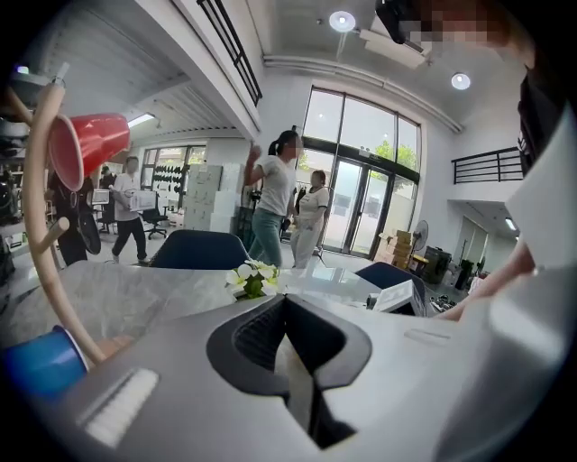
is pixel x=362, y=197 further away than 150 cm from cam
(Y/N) Y.
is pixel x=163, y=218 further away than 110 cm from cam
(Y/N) Y.
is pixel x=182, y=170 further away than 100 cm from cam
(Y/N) Y.
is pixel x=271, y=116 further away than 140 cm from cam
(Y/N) Y.
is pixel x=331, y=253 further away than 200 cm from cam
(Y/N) Y.
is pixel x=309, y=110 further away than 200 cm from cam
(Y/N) Y.
